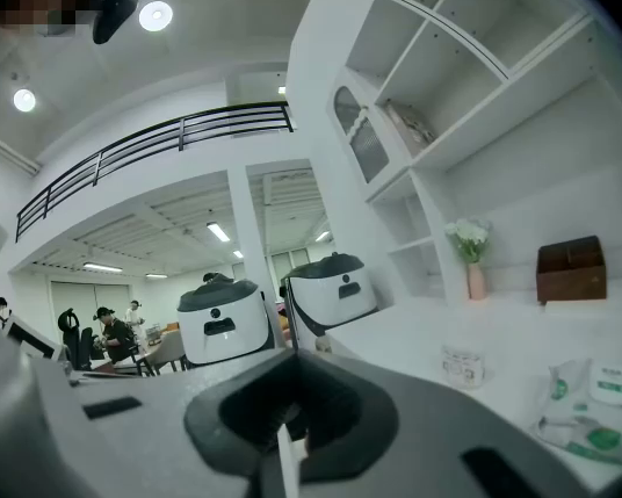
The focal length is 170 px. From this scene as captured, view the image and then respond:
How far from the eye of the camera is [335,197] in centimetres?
163.6

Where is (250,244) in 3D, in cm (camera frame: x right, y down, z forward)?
(-60.1, -5.1, 167.1)

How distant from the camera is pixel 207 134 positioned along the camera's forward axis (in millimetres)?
1961

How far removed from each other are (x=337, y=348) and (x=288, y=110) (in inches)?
123.08

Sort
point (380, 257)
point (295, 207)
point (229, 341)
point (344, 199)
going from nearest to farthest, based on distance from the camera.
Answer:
point (229, 341) < point (380, 257) < point (344, 199) < point (295, 207)

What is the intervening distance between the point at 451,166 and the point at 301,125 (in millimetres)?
1978

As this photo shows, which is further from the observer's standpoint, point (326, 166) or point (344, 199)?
point (326, 166)

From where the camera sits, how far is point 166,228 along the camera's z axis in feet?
8.162

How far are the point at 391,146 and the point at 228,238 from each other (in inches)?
147.44

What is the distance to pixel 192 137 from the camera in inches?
74.57

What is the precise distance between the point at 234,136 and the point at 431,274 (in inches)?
104.52

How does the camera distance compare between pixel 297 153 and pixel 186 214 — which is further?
pixel 186 214

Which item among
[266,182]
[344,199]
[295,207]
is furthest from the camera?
[295,207]

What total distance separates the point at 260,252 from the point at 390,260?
1.253 metres

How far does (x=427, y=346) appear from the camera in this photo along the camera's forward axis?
1.098 feet

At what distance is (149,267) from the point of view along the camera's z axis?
3.900 m

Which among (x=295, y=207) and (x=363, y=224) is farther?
(x=295, y=207)

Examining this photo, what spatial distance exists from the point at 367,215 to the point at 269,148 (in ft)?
4.834

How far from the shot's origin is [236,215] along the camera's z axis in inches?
66.58

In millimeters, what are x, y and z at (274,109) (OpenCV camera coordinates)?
(-526, -2152, 2308)

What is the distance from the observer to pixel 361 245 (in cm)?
137.9

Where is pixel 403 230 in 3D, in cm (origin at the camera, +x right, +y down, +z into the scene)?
(45.1, -9.6, 81.2)

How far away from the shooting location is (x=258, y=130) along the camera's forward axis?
7.110 ft
